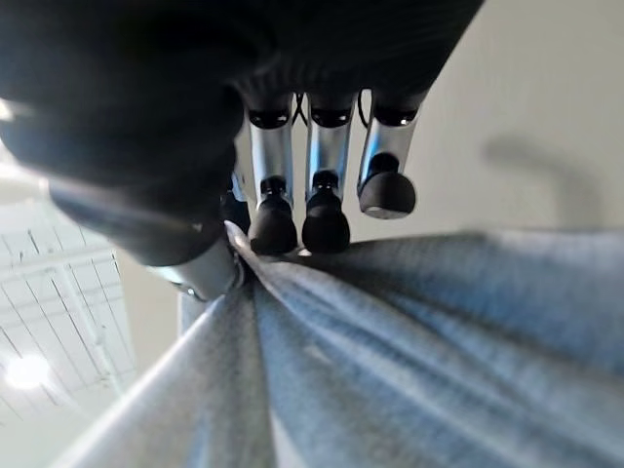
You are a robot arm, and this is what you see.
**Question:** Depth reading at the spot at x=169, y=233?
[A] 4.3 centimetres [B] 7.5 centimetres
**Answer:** B

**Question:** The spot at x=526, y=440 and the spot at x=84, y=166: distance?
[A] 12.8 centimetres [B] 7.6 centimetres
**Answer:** A

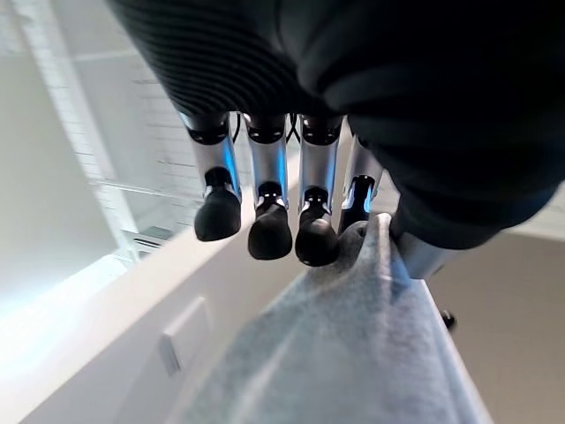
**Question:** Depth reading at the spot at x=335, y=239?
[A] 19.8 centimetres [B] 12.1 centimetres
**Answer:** B

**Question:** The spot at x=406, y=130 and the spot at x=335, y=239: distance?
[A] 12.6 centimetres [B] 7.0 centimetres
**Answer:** B

